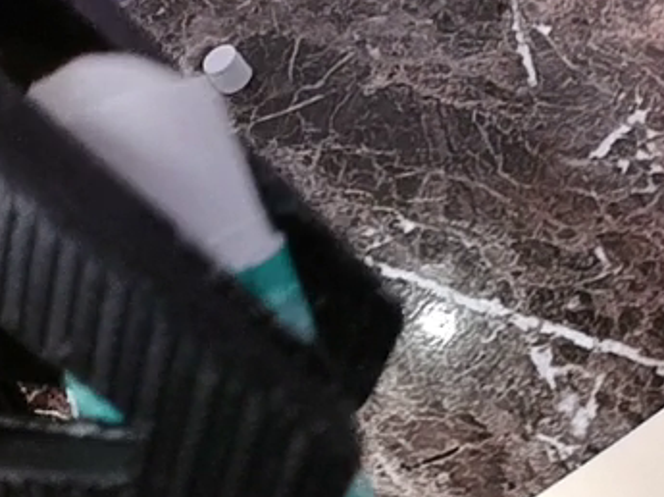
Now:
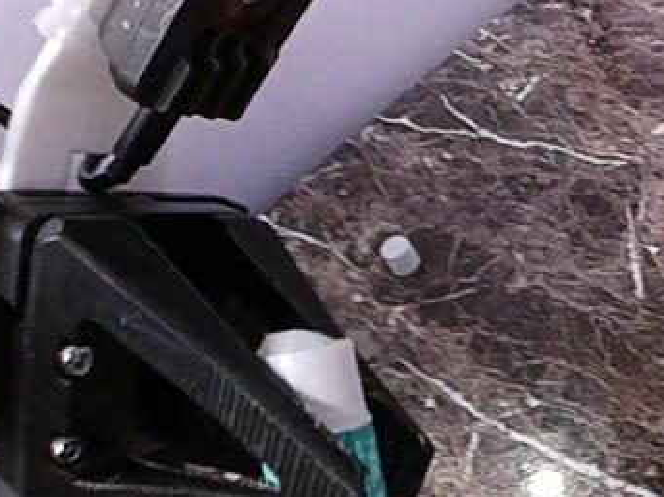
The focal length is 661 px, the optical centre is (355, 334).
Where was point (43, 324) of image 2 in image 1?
moved
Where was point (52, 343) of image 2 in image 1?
moved
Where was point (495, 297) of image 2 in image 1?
[348, 102]
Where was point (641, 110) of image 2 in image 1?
out of view
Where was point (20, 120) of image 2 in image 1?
out of view
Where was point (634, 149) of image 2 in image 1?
out of view
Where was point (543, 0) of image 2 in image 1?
out of view
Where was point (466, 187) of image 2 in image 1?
out of view
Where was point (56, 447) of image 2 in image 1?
out of view
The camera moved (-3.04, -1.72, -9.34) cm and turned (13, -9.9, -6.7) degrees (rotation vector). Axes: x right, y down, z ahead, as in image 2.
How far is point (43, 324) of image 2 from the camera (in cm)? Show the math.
Same point in image 1: it moved, so can't triangulate
Depth ≈ 11.9 cm
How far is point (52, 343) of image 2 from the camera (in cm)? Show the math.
Same point in image 1: it moved, so can't triangulate
Depth ≈ 12.0 cm
